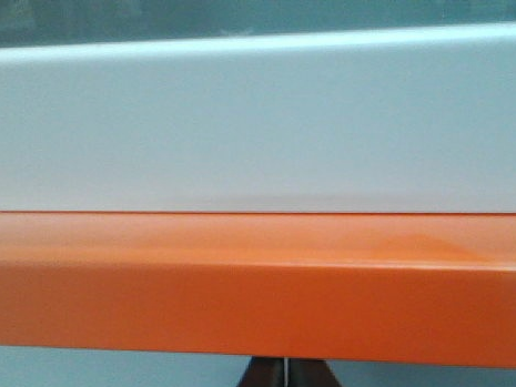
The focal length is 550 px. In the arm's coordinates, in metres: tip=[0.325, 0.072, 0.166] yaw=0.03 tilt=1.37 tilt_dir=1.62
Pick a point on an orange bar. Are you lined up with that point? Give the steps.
Orange bar: at (507, 291)
Spot straight below the gripper: (283, 383)
Gap right in the picture ≈ 0.042 m
Gap up in the picture ≈ -0.004 m
Picture right, in the arm's axes = (cos(yaw), sin(yaw)) = (cos(0.03), sin(0.03)) = (1.000, 0.030)
Picture up, in the arm's axes = (-sin(yaw), cos(yaw)) = (-0.030, 1.000)
Move = gap right * picture right + gap up * picture up = 0.042 * (1.000, 0.030) + (-0.004) * (-0.030, 1.000) = (0.042, -0.003) m
New position = tip + move = (0.325, 0.072) + (0.042, -0.003) = (0.367, 0.069) m
Length of the move = sqrt(0.042^2 + (-0.003)^2) = 0.042 m
Lined up (within 0.02 m)? 0.042 >= 0.02, so no
